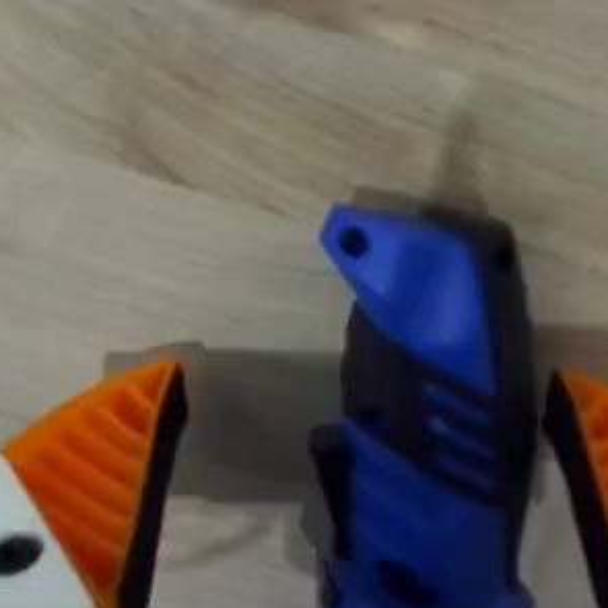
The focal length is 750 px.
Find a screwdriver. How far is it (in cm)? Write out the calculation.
Location: (417, 392)
Edges: (317, 471), (529, 476)
Span in the image = √((529 - 317)² + (476 - 471)²) = 212 px
True span ≈ 5.6 cm
Distance from the camera = focal length × true span / span in the image = 750 × 5.6 / 212 = 19.8 cm
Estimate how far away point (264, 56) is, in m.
0.184
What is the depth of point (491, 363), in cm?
19.1
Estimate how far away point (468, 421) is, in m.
0.194
